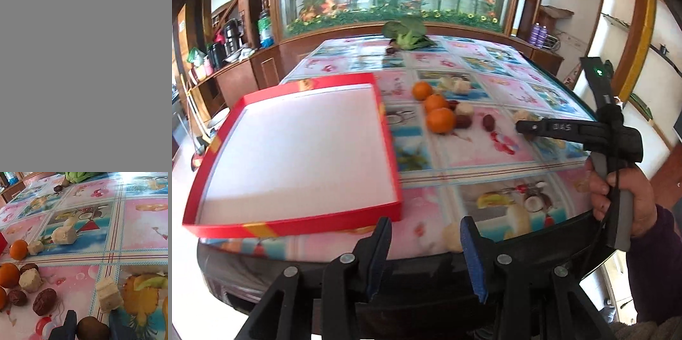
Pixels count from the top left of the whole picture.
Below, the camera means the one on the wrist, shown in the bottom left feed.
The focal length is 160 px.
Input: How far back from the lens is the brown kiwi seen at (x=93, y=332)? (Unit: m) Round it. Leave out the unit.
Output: 0.11
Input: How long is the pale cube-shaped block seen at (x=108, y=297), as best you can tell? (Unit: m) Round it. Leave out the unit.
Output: 0.03
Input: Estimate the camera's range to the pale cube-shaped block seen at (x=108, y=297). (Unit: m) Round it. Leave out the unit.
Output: 0.12
